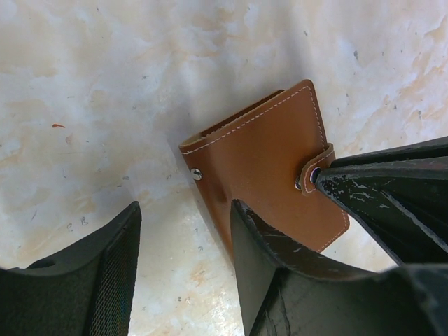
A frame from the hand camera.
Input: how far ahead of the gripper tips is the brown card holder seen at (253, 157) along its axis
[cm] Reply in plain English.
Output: 2.6 cm along the approach axis.
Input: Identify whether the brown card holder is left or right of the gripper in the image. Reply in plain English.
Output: That's right.
